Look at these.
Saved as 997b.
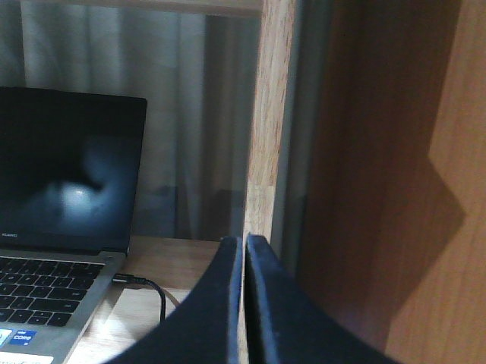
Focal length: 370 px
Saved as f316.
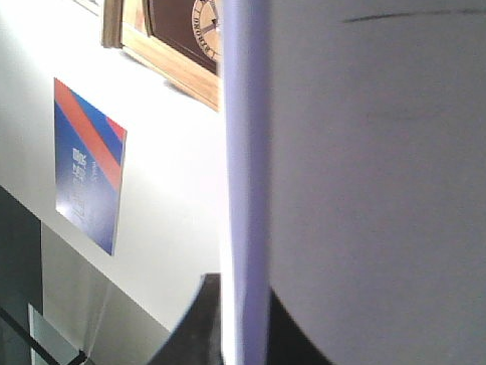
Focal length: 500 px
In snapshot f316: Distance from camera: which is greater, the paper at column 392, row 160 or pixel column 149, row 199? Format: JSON {"answer": "pixel column 149, row 199"}
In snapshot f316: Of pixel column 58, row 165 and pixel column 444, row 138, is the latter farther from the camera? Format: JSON {"answer": false}
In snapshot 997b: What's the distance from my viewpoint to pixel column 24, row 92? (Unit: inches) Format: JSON {"answer_in": 21.8}
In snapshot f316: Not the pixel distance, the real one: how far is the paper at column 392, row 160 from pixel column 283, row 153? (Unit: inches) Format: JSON {"answer_in": 2.1}
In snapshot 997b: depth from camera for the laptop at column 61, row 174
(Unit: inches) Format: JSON {"answer_in": 20.5}
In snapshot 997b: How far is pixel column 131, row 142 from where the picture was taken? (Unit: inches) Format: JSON {"answer_in": 20.8}
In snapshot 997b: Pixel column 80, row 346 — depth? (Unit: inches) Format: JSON {"answer_in": 13.6}
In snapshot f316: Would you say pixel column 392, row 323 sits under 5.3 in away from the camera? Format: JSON {"answer": false}
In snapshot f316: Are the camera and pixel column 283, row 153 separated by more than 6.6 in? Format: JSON {"answer": true}
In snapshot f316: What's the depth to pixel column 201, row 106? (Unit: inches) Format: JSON {"answer_in": 47.0}
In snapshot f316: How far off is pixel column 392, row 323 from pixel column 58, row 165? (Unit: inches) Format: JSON {"answer_in": 60.6}
